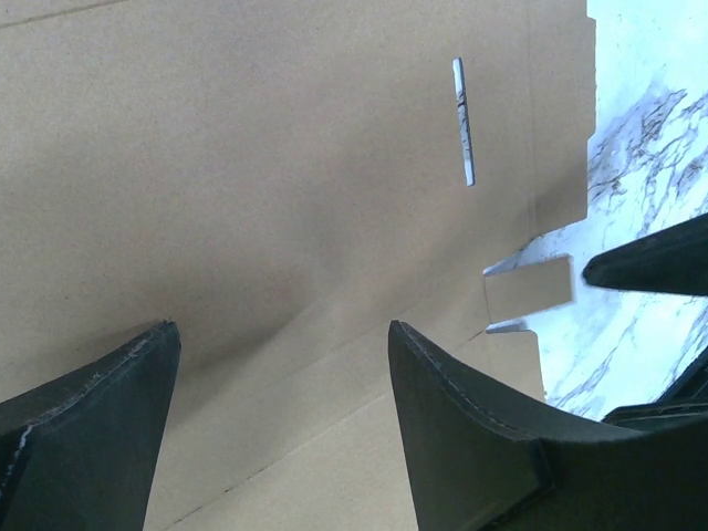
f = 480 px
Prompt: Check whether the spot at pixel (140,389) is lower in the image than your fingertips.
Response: Yes

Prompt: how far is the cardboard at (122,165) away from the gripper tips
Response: Roughly 67 mm

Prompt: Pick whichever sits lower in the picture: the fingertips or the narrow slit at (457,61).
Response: The fingertips

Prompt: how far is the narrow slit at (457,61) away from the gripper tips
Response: Roughly 118 mm

